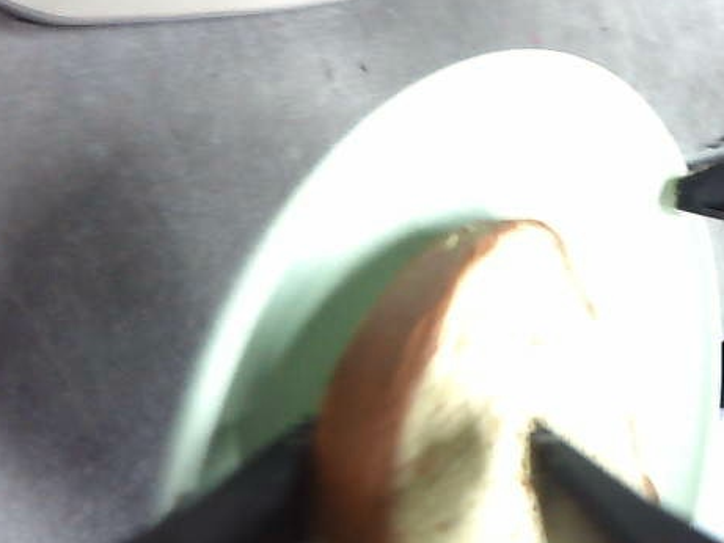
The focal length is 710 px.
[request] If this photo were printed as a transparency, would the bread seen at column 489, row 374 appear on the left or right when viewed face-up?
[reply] right
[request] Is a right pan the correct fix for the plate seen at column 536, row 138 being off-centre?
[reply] yes
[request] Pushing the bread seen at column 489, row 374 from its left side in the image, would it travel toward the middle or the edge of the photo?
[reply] the edge
